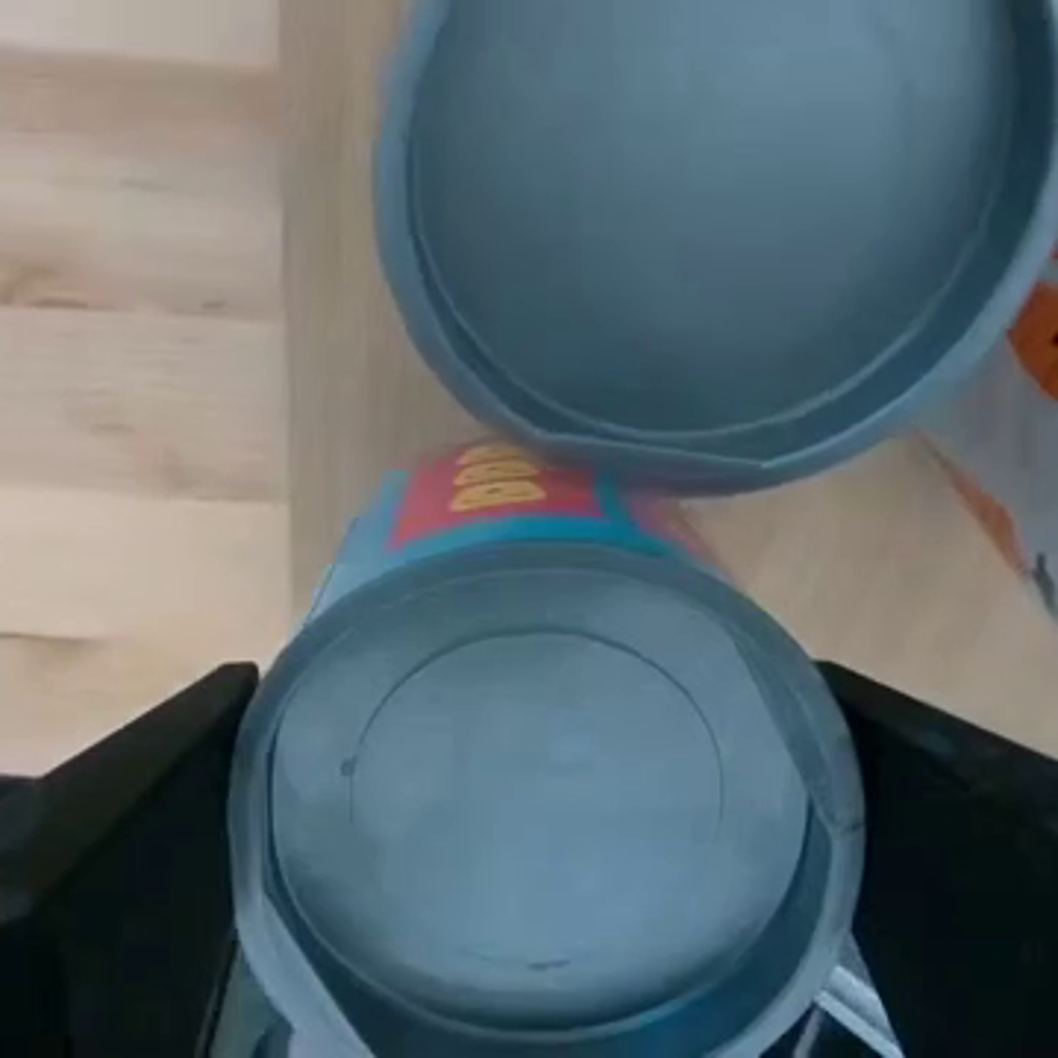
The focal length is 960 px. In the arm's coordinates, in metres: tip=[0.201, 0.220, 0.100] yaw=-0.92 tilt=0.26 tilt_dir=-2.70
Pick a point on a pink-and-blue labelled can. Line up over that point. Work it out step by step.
Pink-and-blue labelled can: at (548, 803)
Spot straight below the gripper: (540, 698)
Gap right in the picture ~ 0.000 m
Gap up in the picture ~ 0.002 m
Picture right, in the arm's axes = (cos(yaw), sin(yaw)) = (cos(-0.92), sin(-0.92)) = (0.606, -0.796)
Picture up, in the arm's axes = (-sin(yaw), cos(yaw)) = (0.796, 0.606)
Move = gap right * picture right + gap up * picture up = 0.000 * (0.606, -0.796) + 0.002 * (0.796, 0.606) = (0.002, 0.001) m
New position = tip + move = (0.201, 0.220) + (0.002, 0.001) = (0.203, 0.221) m
Distance to move = sqrt(0.002**2 + 0.001**2) = 0.002 m
Lined up before the move (within 0.02 m)? 0.002 < 0.02, so yes
